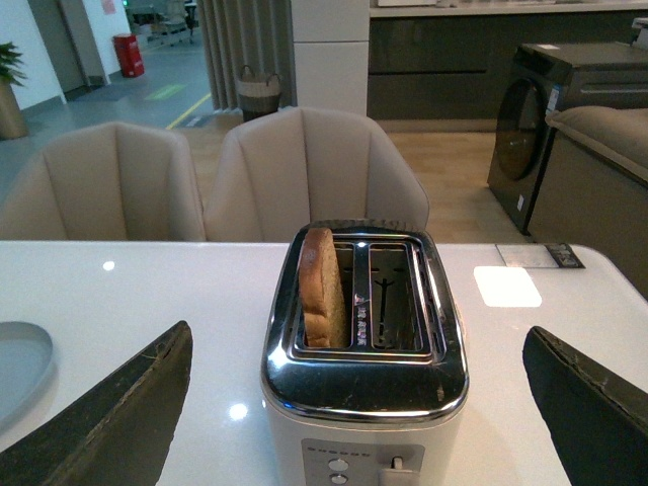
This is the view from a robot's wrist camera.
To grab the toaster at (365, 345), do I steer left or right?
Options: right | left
right
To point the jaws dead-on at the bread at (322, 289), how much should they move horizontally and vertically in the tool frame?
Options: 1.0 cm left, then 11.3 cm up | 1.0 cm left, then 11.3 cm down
1.0 cm left, then 11.3 cm down
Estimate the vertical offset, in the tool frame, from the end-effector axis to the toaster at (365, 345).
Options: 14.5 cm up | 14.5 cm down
14.5 cm down
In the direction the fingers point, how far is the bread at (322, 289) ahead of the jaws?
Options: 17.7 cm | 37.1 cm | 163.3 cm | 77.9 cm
17.7 cm
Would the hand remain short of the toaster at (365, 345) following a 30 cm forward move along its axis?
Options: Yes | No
No
